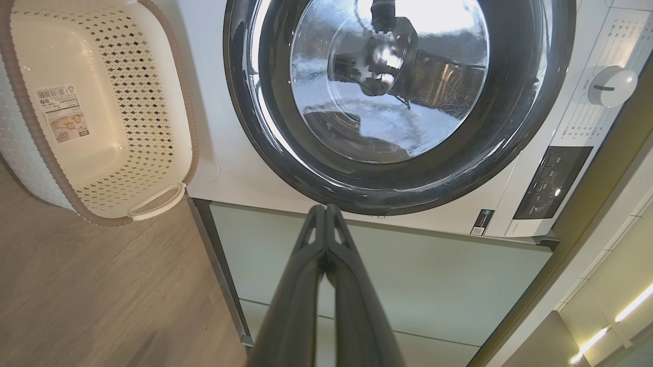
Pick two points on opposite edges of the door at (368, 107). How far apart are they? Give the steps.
Actual span ≈ 47.0 cm
Opposite edges: (234, 107), (551, 107)
Apparent span = 551 - 234 = 317 px
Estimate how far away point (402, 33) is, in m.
0.378
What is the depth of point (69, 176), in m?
0.371
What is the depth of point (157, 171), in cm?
44.8
